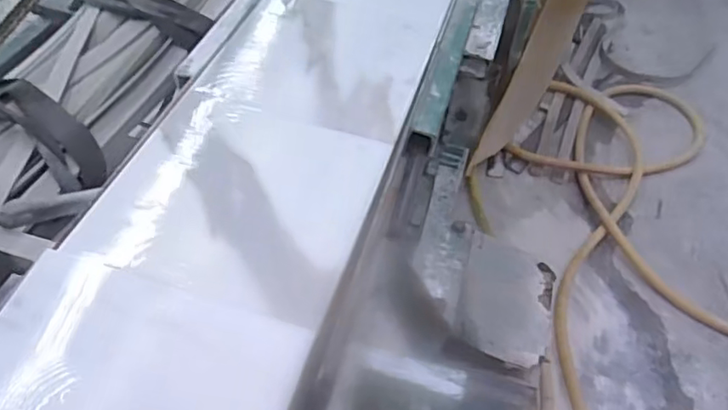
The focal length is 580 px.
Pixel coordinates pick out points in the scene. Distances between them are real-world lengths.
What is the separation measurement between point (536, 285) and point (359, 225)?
57.2cm

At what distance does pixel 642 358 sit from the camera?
1.443 metres

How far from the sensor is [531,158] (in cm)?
183.6

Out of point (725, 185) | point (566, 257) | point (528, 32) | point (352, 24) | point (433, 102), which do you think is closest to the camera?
point (433, 102)

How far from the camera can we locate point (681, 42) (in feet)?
7.372

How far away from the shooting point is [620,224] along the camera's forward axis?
1.705 meters

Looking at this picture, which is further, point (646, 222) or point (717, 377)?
point (646, 222)

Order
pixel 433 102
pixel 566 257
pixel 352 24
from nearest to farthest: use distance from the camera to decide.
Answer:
pixel 433 102
pixel 352 24
pixel 566 257

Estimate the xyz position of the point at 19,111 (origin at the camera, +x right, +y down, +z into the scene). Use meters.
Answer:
(-0.578, -0.158, 0.993)

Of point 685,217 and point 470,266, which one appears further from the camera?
point 685,217

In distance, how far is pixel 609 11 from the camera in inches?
92.50

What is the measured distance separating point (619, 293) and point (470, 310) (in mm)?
711

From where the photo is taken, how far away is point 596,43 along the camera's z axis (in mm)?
2204

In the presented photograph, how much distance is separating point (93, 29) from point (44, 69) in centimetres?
11.4

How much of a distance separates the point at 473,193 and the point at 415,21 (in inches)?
32.76

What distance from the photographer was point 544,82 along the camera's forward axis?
4.964 feet

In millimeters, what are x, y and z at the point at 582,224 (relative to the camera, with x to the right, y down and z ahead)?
(638, 59, 1689)

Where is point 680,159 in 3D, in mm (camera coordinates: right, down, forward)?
(1020, -145, 1873)

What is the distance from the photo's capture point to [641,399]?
4.508 ft

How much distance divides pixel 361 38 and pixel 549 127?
46.15 inches

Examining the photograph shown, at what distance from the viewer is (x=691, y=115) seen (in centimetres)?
193.7

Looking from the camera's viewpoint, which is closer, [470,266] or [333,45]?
[333,45]

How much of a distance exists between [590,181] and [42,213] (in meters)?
1.523
